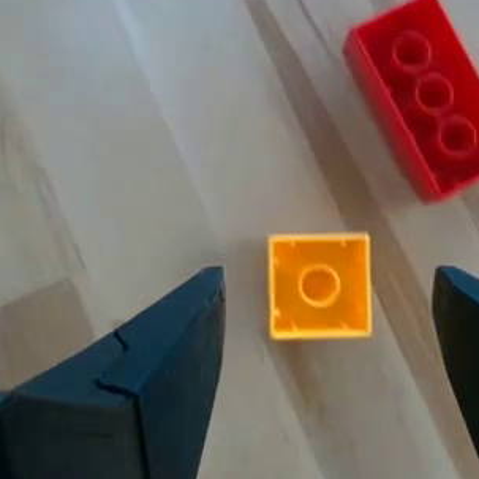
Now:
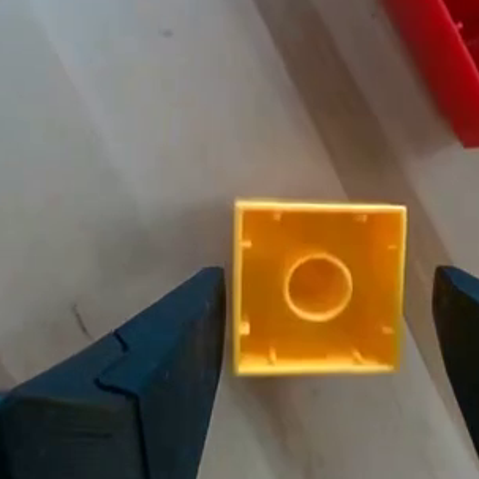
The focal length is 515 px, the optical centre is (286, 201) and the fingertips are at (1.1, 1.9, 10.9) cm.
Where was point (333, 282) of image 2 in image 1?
[328, 283]
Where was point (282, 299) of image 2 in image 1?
[298, 294]
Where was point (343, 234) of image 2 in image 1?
[333, 254]
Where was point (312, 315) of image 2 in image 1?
[317, 303]
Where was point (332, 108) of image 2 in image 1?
[340, 178]
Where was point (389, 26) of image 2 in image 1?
[376, 127]
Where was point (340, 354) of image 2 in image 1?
[335, 326]
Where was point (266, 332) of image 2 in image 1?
[289, 314]
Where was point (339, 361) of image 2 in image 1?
[334, 330]
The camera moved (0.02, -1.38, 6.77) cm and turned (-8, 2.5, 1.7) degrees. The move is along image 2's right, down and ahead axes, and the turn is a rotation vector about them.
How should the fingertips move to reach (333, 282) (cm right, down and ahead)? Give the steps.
Same point in image 1: (328, 283)
Lens distortion: small
Corrected for the turn = (328, 283) rotated by (8, -2.5, -1.7) degrees = (306, 209)
Shift in y = 209 - 282 = -73 px
Pixels from centre = 209 - 201 = 8 px
Depth = (focal length × move down - pixels from centre × move ahead) / shift = (515 × (-1.38) - 8 × 6.77) / (-73) = (-710.7 - 54.16) / (-73) = -764.86 / (-73) = 10.5 cm
Right of the camera = (x - centre x) × depth / focal length = (333 - 286) × 10.5 / 515 = 1.0 cm
Down from the camera = (y - centre y) × depth / focal length = (282 - 201) × 10.5 / 515 = 1.7 cm
From the fingertips = (right, down, depth) - fingertips = (1.0, 1.7, 10.5) - (1.1, 1.9, 10.9) = (-0.1, -0.2, -0.4) cm
Would closing now pinch that exact spot? yes
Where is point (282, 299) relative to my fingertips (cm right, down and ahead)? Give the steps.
Same point in image 1: (298, 294)
Lens distortion: small
Corrected for the turn = (298, 294) rotated by (8, -2.5, -1.7) degrees = (277, 221)
Shift in y = 221 - 299 = -78 px
Pixels from centre = 221 - 201 = 20 px
Depth = (focal length × move down - pixels from centre × move ahead) / shift = (515 × (-1.38) - 20 × 6.77) / (-78) = (-710.7 - 135.4) / (-78) = -846.1 / (-78) = 10.8 cm
Right of the camera = (x - centre x) × depth / focal length = (282 - 286) × 10.8 / 515 = -0.1 cm
Down from the camera = (y - centre y) × depth / focal length = (299 - 201) × 10.8 / 515 = 2.1 cm
From the fingertips = (right, down, depth) - fingertips = (-0.1, 2.1, 10.8) - (1.1, 1.9, 10.9) = (-1.2, 0.2, -0.1) cm
Would closing now pinch that exact spot? yes
